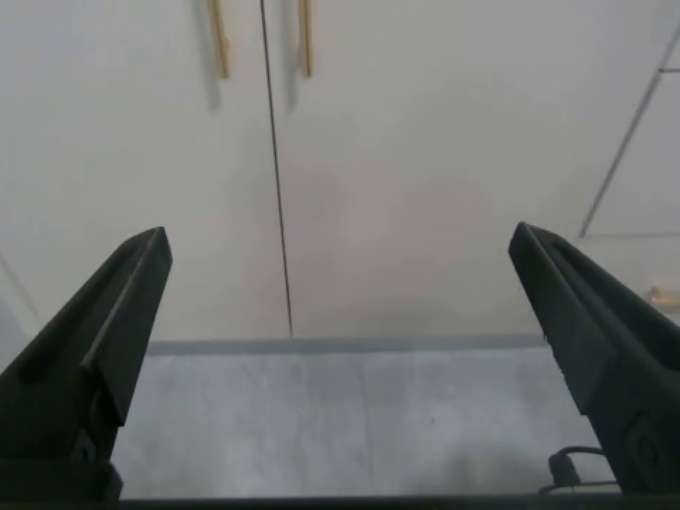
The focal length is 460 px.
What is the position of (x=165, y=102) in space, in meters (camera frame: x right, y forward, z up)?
(-0.193, 0.495, 0.168)

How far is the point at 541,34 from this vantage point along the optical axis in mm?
478

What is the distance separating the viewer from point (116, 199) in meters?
0.575

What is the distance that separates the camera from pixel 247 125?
20.55 inches

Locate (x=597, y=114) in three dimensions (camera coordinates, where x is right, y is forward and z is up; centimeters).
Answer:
(29.4, 54.6, 16.2)

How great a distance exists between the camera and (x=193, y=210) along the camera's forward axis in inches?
23.56

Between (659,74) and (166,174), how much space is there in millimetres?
570

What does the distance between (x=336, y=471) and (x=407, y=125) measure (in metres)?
0.562

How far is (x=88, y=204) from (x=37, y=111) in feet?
0.432

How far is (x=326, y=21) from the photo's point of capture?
17.80 inches

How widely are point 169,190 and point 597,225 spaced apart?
1.924 feet

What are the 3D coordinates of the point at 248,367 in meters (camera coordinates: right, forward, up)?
(-0.184, 0.909, -0.225)

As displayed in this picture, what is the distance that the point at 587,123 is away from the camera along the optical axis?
0.553 m

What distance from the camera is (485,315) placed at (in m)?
0.797

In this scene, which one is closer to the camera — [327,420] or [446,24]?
[446,24]

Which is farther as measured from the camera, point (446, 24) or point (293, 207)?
point (293, 207)

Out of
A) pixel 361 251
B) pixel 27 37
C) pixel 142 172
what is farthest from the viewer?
pixel 361 251

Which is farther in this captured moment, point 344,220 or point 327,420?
point 327,420

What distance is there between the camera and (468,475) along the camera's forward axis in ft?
2.490

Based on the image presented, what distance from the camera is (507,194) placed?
0.619 meters

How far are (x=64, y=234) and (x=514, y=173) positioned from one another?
60.3cm

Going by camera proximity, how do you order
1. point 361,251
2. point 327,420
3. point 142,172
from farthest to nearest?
point 327,420 → point 361,251 → point 142,172
